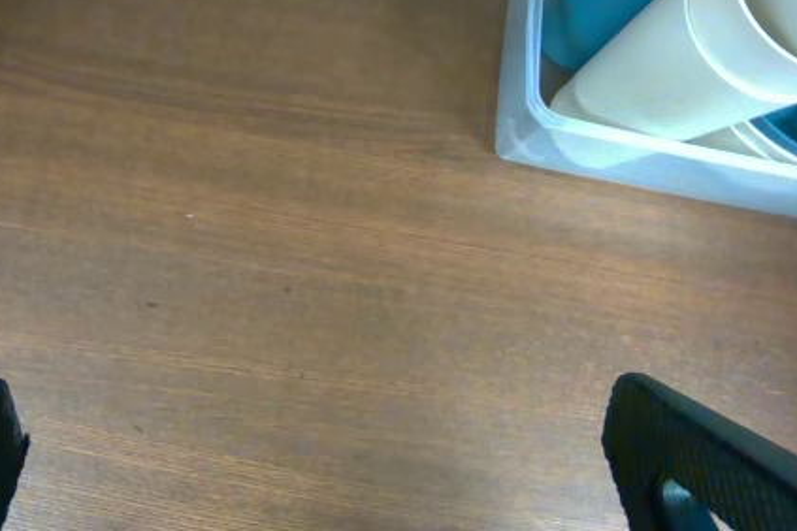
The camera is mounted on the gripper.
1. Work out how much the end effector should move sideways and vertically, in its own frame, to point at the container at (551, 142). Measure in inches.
Right 5.8 inches; down 2.8 inches.
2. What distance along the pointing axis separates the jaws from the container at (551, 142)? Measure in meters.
~0.296 meters.
